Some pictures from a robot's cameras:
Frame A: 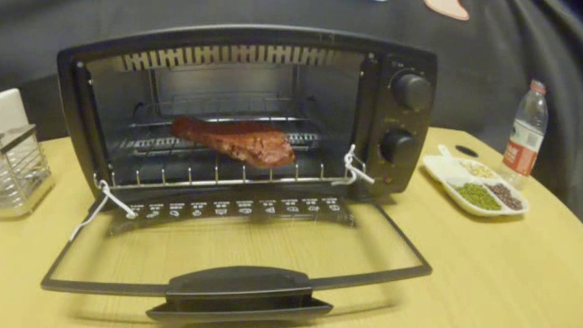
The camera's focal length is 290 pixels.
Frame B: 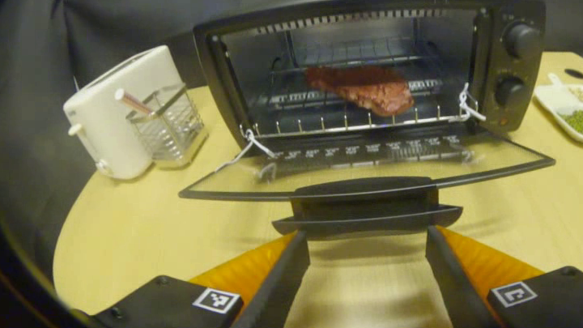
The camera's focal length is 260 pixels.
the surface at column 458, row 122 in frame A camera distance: 74.9 centimeters
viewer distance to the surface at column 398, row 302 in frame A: 20.7 centimeters
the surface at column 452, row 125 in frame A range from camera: 74.8 centimeters
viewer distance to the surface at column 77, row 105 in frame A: 21.0 centimeters
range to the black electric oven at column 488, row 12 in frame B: 14.1 centimeters
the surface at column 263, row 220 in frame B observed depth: 28.4 centimeters
